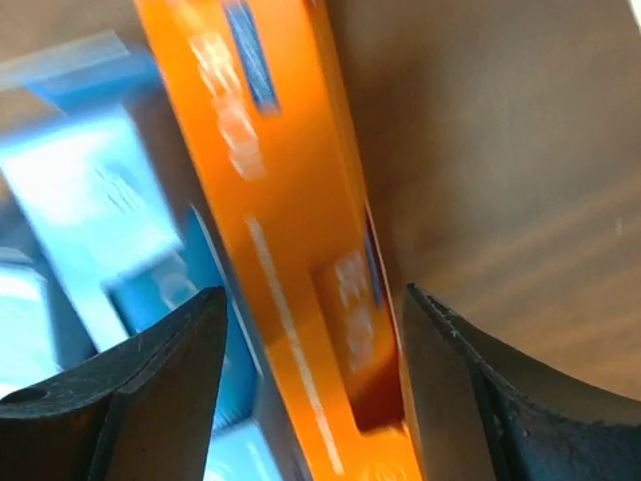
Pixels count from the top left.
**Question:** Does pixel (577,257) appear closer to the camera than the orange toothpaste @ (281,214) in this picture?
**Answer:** no

